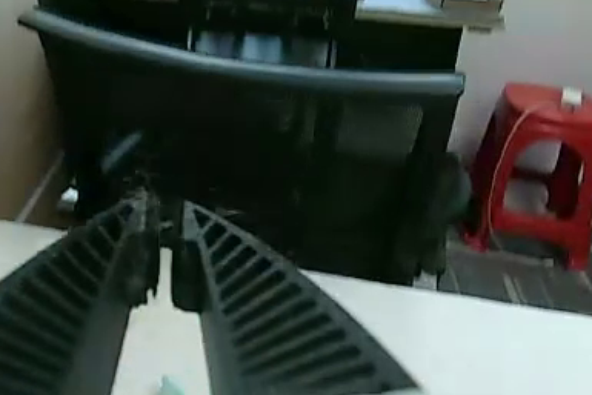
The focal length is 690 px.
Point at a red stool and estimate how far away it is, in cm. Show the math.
Location: (528, 117)
Edges: (527, 234), (548, 88)
Size in pixels = √((548 - 527)² + (234 - 88)²) = 148 px
Physical size ≈ 44.3 cm
Depth = focal length × physical size / size in pixels = 690 × 44.3 / 148 = 206.5 cm
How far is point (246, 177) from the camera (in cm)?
80.0
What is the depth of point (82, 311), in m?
0.100
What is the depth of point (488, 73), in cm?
219.4
